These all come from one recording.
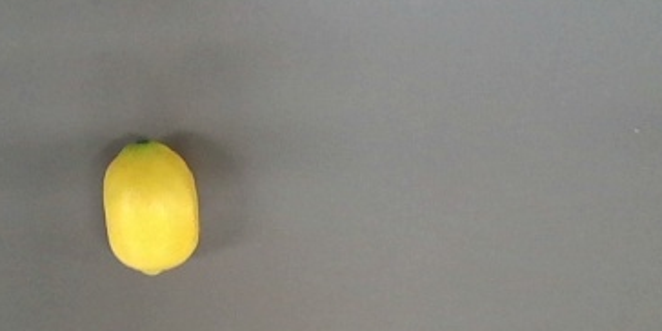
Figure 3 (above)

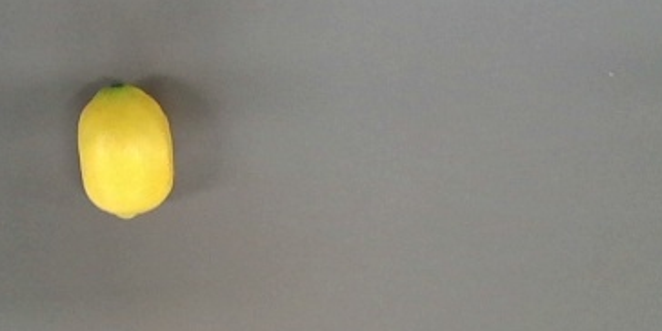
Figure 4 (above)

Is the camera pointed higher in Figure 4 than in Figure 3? No
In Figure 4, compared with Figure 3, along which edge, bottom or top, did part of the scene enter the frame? Bottom
